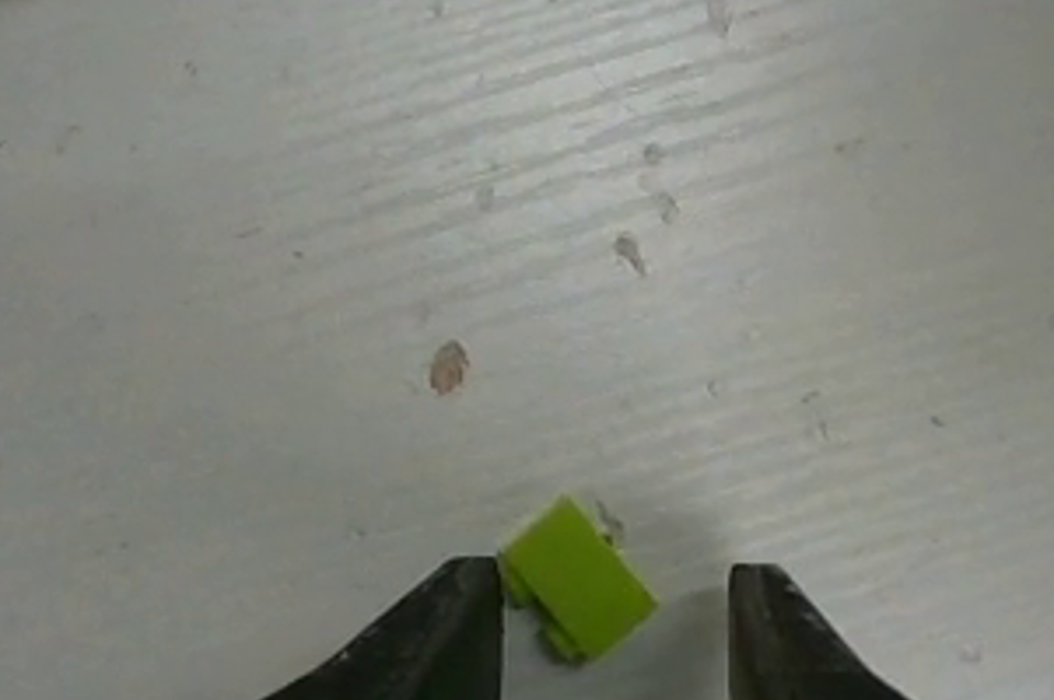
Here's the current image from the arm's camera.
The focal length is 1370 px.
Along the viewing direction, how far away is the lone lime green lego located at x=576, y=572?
That's 149 mm.
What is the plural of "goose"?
Geese.
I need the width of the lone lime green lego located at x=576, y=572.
Looks like 16 mm.
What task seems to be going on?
The gripper seems to be picking up or putting down a small block.
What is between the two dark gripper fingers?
A small green block.
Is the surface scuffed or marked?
Yes, it has several marks.
